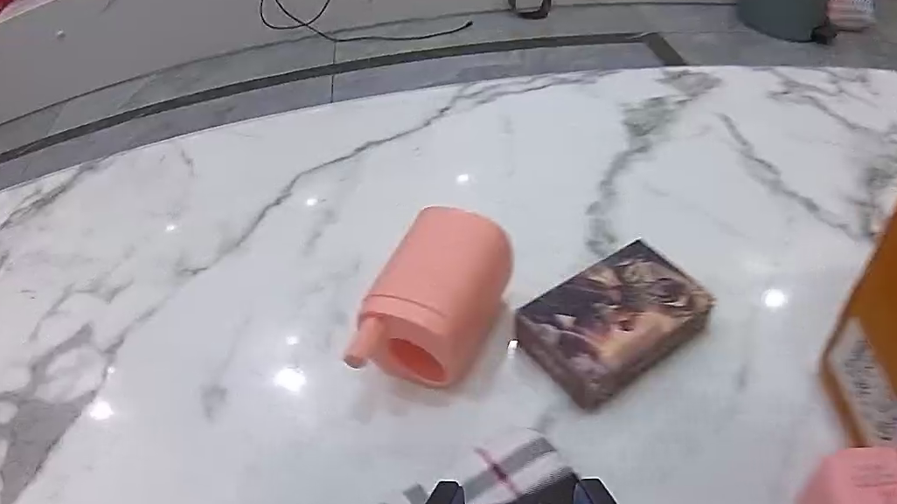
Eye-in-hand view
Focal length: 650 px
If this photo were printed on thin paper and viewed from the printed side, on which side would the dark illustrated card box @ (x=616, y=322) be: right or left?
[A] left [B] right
B
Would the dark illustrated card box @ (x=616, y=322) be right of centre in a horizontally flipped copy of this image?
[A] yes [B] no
B
